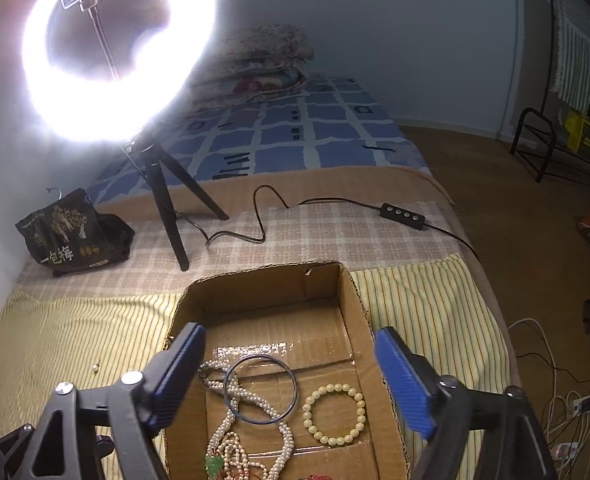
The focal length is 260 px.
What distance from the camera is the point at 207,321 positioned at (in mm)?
275

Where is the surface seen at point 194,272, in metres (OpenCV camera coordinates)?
(-0.141, 0.044, 0.345)

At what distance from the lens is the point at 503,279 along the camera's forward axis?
64.8 cm

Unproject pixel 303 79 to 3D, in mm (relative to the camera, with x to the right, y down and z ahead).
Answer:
(39, -632, 879)

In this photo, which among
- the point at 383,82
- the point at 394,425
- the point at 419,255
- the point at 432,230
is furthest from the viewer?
the point at 383,82

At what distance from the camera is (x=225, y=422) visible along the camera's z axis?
0.195 metres

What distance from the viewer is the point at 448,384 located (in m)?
0.065

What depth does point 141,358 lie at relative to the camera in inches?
9.96

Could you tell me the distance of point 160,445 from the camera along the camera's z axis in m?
0.179

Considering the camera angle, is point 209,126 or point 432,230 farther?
point 209,126

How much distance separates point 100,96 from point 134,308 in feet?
0.927

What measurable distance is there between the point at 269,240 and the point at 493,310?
33.3 cm

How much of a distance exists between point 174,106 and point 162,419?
1.142m

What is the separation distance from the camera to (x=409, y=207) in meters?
0.390

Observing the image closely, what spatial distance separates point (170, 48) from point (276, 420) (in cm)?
37.0

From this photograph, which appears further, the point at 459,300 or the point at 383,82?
the point at 383,82

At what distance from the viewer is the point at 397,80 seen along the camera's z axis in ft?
4.151

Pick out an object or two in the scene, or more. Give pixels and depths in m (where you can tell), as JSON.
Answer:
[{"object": "cream bead bracelet", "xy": [333, 442]}, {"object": "pearl necklace", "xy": [235, 451]}, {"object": "controller", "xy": [401, 214], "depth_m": 0.368}, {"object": "thin blue bangle", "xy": [260, 357]}, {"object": "green pendant", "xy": [213, 467], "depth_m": 0.157}, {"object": "tripod", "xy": [167, 224], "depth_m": 0.332}]
